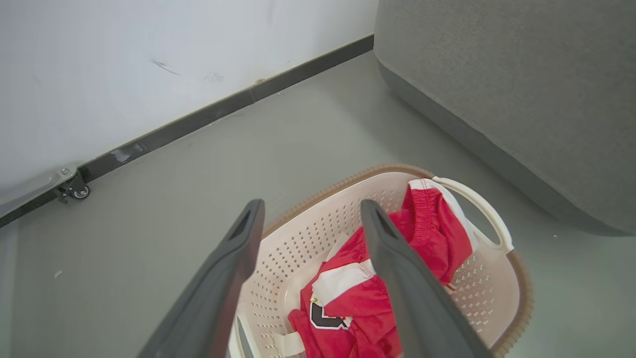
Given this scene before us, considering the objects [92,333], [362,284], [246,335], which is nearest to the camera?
[246,335]

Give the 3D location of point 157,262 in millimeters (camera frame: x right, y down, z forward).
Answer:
(-314, 144, 460)

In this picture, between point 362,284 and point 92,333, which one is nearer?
point 362,284

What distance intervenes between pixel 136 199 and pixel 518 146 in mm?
757

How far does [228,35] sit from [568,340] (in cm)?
85.4

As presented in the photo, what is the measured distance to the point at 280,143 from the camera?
601mm

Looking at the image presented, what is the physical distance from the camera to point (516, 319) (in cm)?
22.6

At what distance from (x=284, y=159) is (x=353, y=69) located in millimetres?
392

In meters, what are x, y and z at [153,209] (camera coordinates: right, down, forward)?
(-0.369, 0.044, 0.529)

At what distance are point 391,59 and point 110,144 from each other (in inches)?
27.17

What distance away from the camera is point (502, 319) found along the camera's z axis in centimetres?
24.1

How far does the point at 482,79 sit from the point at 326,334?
17.13 inches

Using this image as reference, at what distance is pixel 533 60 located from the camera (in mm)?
287

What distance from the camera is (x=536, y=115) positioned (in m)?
0.312

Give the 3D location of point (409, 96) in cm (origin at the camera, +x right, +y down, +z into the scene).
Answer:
(20.3, -20.8, 53.3)

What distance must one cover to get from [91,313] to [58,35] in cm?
50.6

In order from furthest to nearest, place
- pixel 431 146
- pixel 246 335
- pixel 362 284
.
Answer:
1. pixel 431 146
2. pixel 362 284
3. pixel 246 335

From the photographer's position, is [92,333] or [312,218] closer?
[312,218]

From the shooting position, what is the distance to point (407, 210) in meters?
0.317

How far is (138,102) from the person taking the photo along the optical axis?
541 millimetres

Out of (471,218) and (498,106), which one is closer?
(498,106)

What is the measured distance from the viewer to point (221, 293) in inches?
2.56

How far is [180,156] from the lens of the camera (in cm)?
60.9
